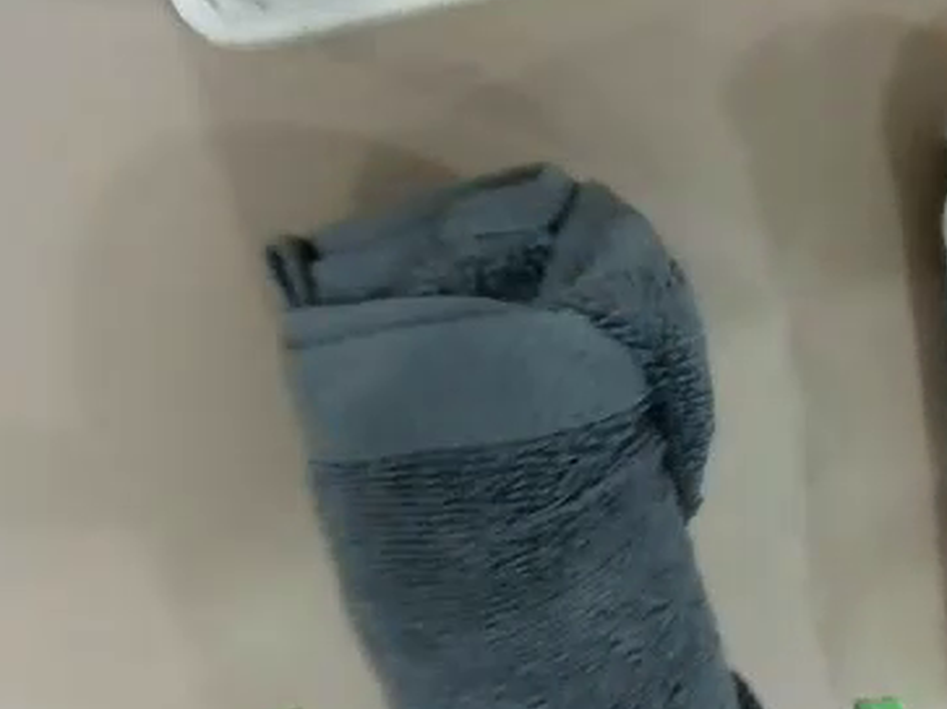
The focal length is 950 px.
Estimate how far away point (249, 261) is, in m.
0.197
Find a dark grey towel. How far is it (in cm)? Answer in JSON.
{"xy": [496, 337], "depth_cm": 14.4}
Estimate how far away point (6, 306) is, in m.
0.181
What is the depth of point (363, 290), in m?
0.158
